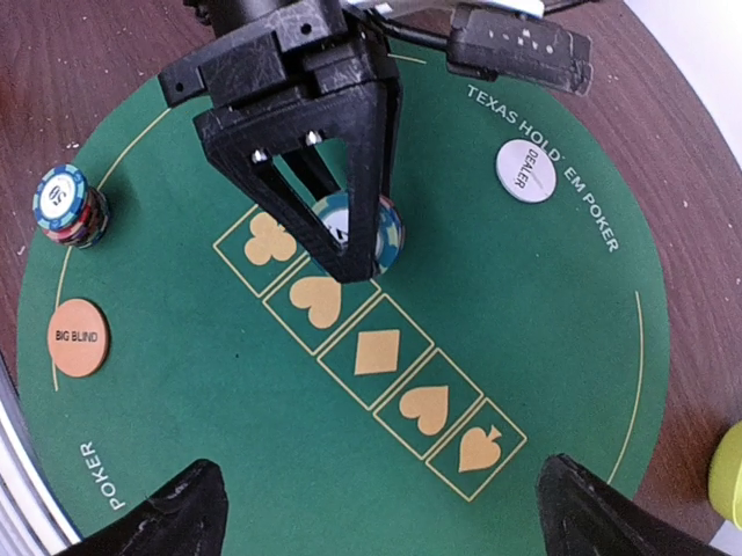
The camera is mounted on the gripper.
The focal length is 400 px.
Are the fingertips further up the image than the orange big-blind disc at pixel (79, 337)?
No.
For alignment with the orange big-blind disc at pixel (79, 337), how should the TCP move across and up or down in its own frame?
In the gripper's frame, pointing the fingers straight at the orange big-blind disc at pixel (79, 337) calls for a shift of 183 mm to the left and 24 mm down.
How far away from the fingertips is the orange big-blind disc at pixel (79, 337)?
About 209 mm from the orange big-blind disc at pixel (79, 337).
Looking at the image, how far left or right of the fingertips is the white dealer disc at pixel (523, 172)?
I'd say 100 mm to the right.
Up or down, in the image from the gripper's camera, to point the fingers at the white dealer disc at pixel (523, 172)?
Head up to aim at the white dealer disc at pixel (523, 172).
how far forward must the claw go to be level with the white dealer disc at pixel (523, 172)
Something like 197 mm.
